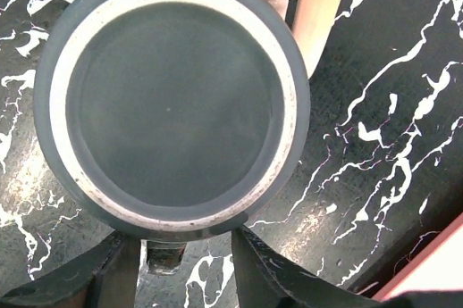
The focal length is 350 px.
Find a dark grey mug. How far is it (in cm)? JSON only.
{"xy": [171, 103], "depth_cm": 9.9}
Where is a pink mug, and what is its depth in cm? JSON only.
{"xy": [321, 12], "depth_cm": 11.3}
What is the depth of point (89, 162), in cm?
10.2
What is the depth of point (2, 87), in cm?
17.4
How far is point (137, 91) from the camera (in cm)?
9.8
